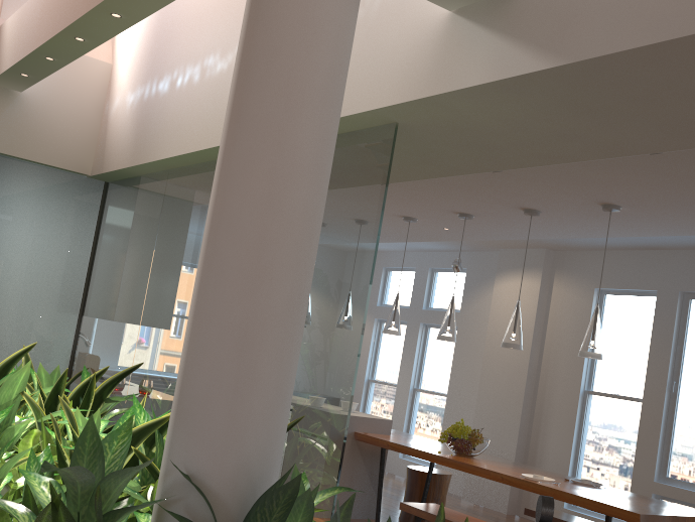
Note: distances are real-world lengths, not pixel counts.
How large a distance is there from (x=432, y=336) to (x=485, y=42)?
787cm

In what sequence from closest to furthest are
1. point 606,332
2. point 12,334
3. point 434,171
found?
point 434,171, point 12,334, point 606,332

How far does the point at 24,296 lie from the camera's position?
6327 millimetres

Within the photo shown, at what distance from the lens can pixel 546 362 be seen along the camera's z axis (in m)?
8.88

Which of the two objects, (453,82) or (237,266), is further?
(453,82)

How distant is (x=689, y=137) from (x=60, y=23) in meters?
3.23

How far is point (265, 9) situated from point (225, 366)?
3.27 feet

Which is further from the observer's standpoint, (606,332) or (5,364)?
(606,332)

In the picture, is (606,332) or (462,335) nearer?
(606,332)

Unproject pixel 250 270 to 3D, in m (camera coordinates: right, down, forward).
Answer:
(-0.26, 0.03, 2.43)

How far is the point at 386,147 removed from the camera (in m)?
3.64

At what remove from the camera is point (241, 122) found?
2.51m

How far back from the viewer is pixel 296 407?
3.83 metres

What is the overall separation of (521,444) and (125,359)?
4662 millimetres

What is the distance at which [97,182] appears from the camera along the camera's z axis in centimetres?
659

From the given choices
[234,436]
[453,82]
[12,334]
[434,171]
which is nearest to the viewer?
[234,436]

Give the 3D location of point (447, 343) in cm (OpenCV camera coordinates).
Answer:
(118, 96, 1041)

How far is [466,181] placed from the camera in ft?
18.8

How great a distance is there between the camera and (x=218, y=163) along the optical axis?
101 inches

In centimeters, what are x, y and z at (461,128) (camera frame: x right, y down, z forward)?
(45, -53, 354)

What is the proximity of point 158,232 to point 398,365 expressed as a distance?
601 cm

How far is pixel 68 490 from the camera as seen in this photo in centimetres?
238

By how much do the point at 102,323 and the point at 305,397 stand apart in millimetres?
2758
